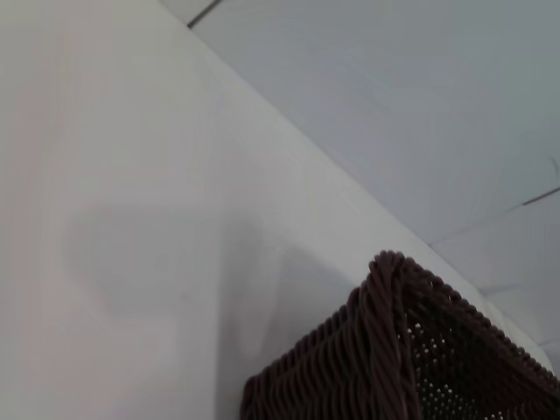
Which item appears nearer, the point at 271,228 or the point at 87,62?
the point at 87,62

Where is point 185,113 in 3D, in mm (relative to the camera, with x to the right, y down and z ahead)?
(-57, -64, 347)

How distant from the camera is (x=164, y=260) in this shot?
10.57 inches

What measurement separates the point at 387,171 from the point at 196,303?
0.310 meters

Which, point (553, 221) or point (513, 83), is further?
point (553, 221)

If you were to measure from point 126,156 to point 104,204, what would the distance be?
3.8cm

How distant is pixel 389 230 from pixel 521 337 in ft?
1.145

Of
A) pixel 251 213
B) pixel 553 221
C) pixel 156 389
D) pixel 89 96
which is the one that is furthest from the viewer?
pixel 553 221

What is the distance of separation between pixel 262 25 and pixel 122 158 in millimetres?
182

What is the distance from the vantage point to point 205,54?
0.406 m

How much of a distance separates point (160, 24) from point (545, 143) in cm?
35.6

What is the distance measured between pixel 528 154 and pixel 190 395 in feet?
1.339

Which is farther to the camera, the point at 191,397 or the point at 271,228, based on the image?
the point at 271,228

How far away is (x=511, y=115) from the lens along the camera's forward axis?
469 millimetres

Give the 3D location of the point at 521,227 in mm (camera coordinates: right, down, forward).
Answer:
(274, 17, 595)

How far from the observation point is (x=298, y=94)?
0.454 m

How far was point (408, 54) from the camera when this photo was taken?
0.422 meters

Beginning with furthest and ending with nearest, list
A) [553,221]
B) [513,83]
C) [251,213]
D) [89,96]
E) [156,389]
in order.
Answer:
[553,221], [513,83], [251,213], [89,96], [156,389]

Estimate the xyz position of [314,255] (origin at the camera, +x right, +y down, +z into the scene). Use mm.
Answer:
(30, 33, 397)

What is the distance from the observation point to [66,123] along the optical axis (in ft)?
0.850

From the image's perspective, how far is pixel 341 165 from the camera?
524mm

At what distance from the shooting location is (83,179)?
0.251 metres

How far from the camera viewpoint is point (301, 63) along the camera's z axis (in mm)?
429
